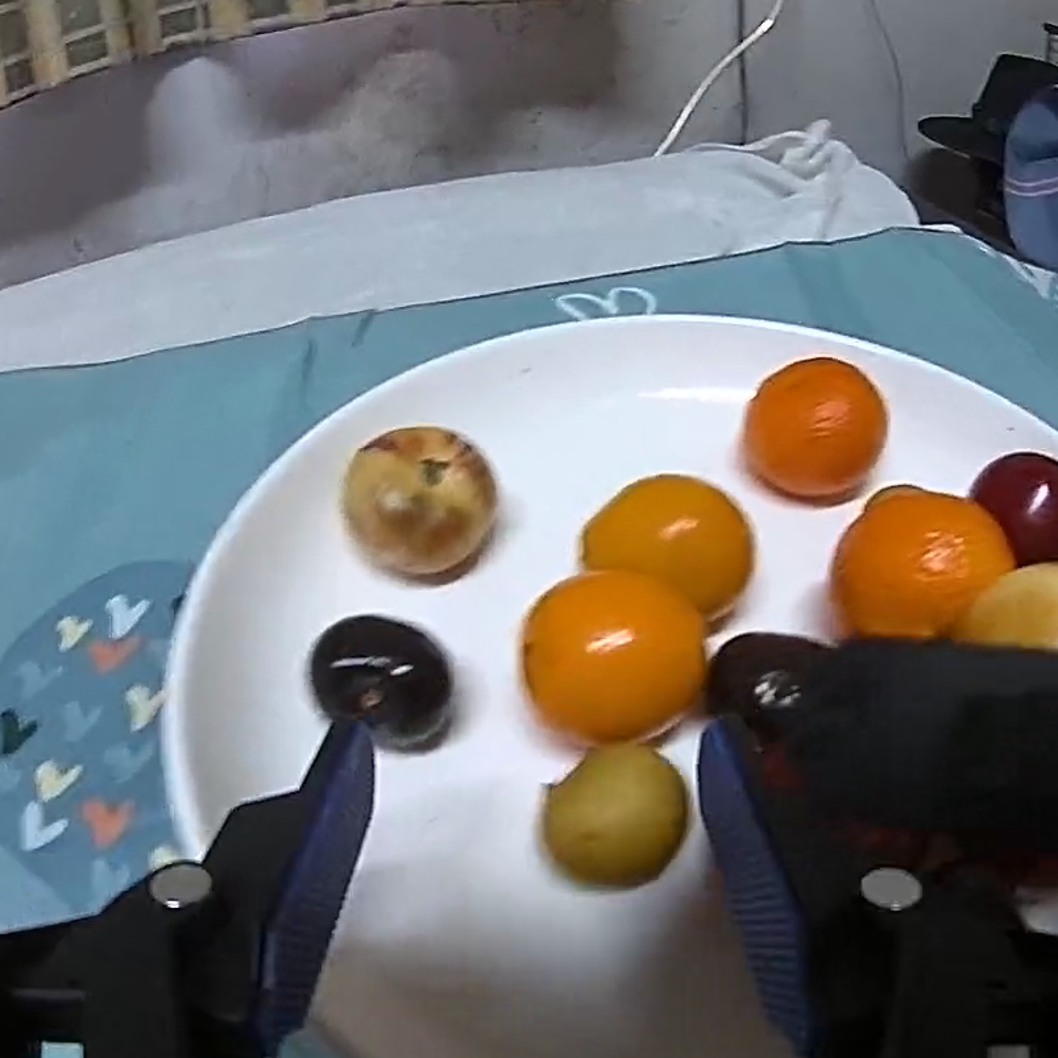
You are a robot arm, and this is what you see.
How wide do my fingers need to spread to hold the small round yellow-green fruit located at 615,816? 2.8 cm.
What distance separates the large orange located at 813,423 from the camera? 21.8 cm.
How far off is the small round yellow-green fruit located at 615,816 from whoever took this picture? 14.0 cm.
